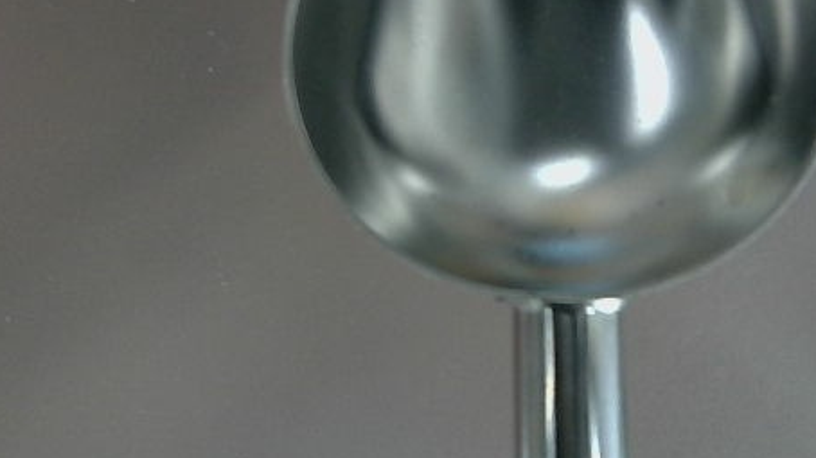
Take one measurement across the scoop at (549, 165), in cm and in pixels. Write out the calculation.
Real size: about 8.6 cm
Opposite edges: (322, 165), (807, 165)
Size in pixels = 807 - 322 = 485 px
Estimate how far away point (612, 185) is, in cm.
12.4
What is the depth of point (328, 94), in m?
0.136
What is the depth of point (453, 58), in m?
0.128
